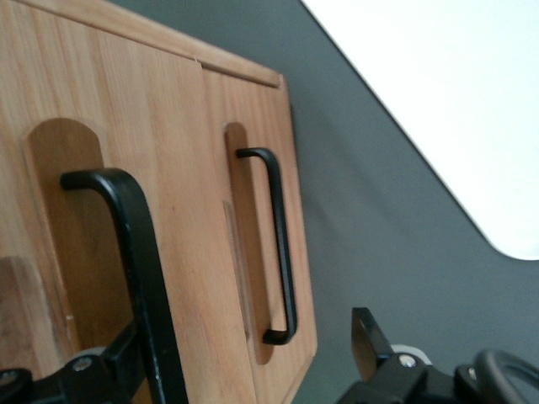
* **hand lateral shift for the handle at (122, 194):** 2 inches left.
